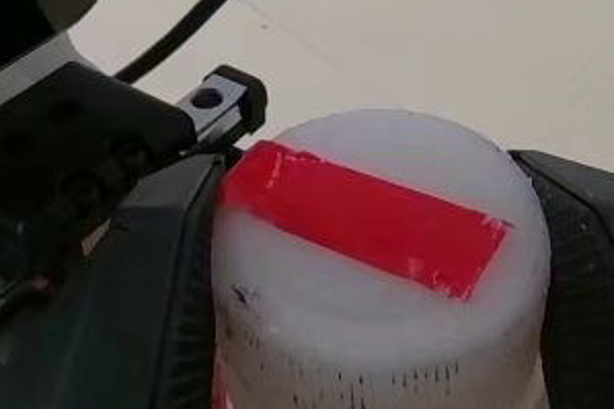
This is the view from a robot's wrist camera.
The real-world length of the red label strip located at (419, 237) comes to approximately 3 cm.
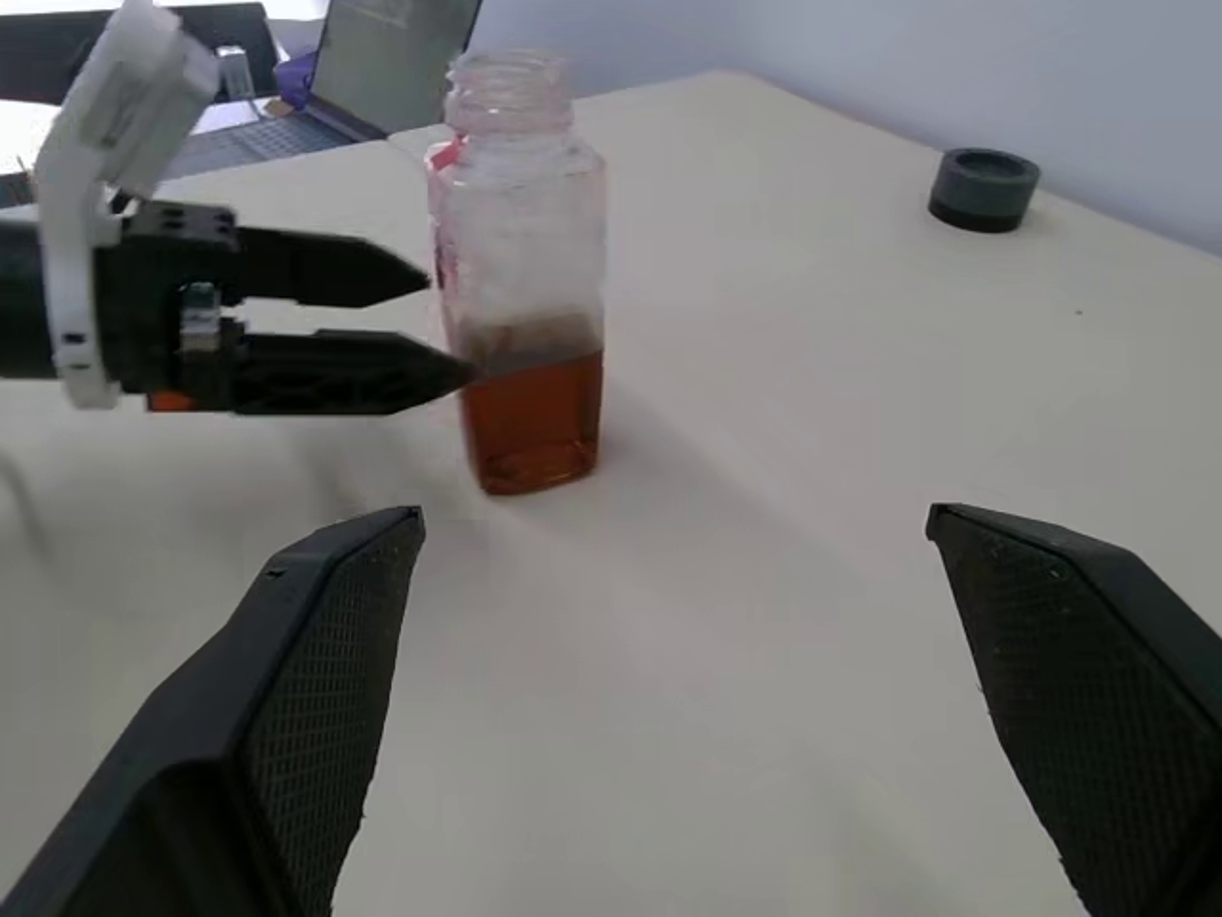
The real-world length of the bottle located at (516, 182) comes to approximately 16 cm.
